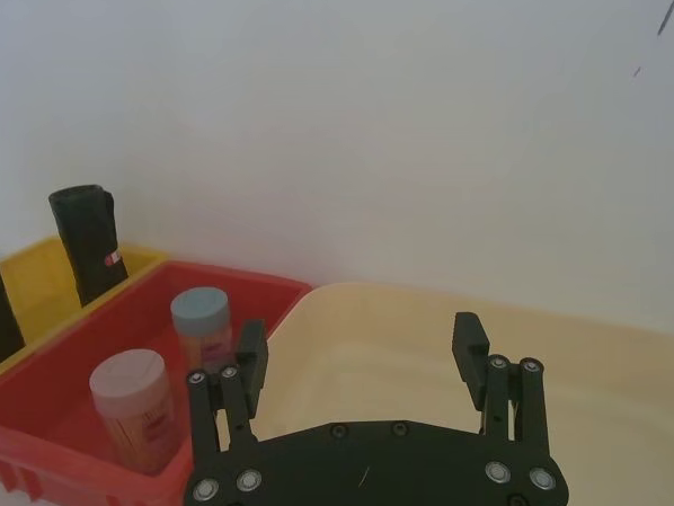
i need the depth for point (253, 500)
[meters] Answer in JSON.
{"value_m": 0.102}
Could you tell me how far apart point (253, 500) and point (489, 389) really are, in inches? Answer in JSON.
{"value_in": 3.1}
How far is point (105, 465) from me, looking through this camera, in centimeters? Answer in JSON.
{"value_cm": 26.2}
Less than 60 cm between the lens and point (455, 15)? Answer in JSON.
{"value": true}
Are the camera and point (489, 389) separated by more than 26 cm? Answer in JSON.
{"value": false}
